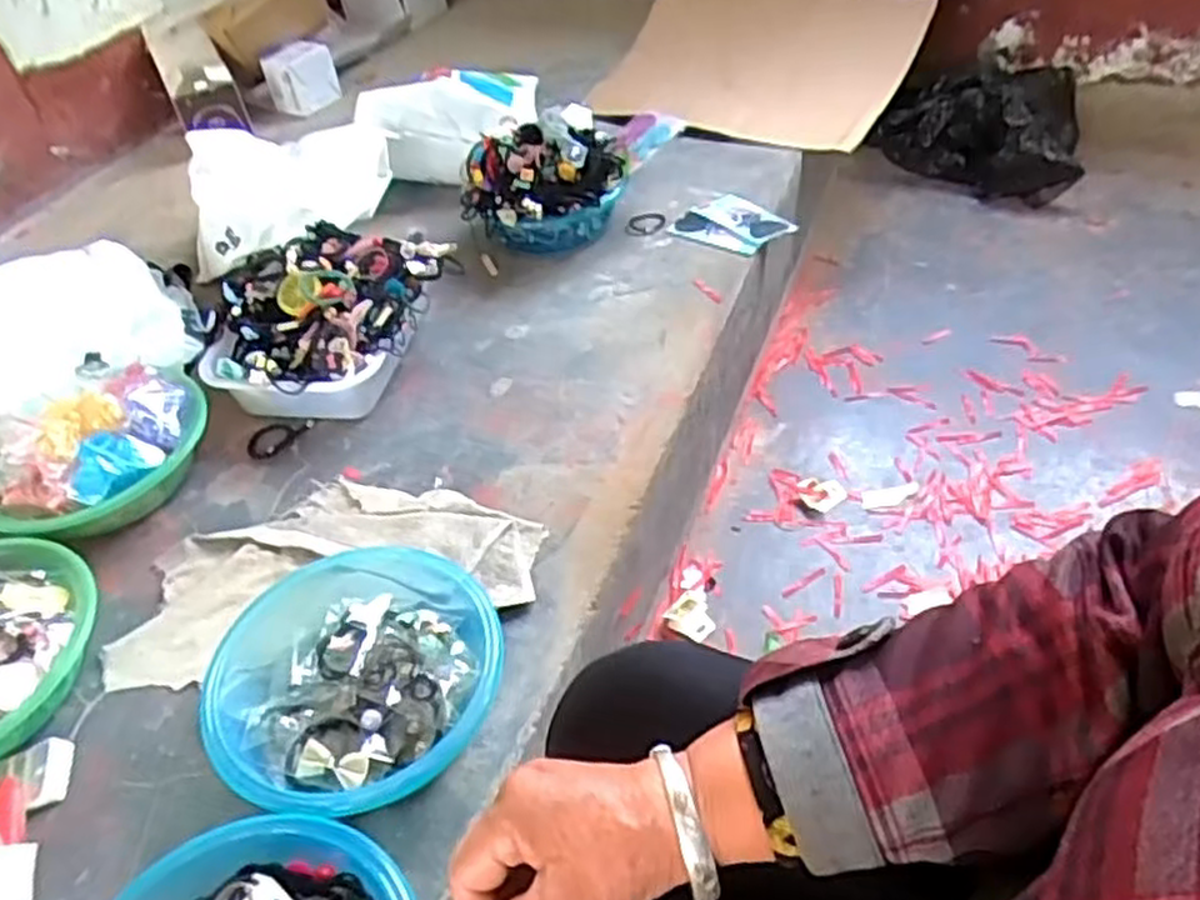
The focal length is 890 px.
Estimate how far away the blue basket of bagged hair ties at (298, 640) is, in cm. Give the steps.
Edges: (202, 682), (500, 682)
True size ≈ 24.0 cm
Size in the image = 500 - 202 = 298 px
Depth = focal length * true size / size in the image = 890 * 24.0 / 298 = 71.7 cm
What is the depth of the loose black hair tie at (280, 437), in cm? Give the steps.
Edges: (247, 454), (314, 421)
True size ≈ 8.3 cm
Size in the image = sqrt((314 - 247)^2 + (454 - 421)^2) = 75 px
Depth = focal length * true size / size in the image = 890 * 8.3 / 75 = 98.5 cm
